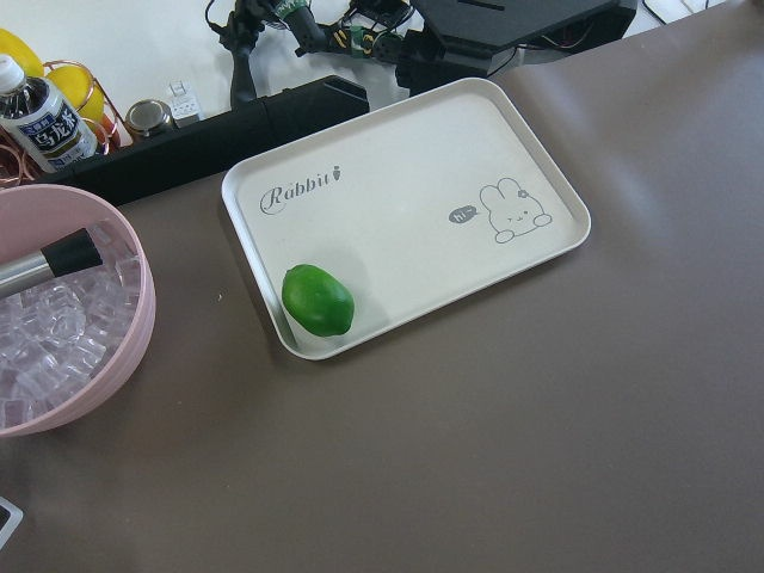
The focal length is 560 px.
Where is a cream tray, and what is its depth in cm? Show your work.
Position in the image: (405, 203)
Edge pixels: (253, 274), (542, 145)
Size in the image = sqrt((542 - 253)^2 + (274 - 145)^2) = 316 px
True size: about 31.1 cm
Depth = focal length * true size / size in the image = 560 * 31.1 / 316 = 55.1 cm
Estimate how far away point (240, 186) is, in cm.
55.1
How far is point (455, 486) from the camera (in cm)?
43.2
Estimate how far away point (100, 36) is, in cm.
76.9
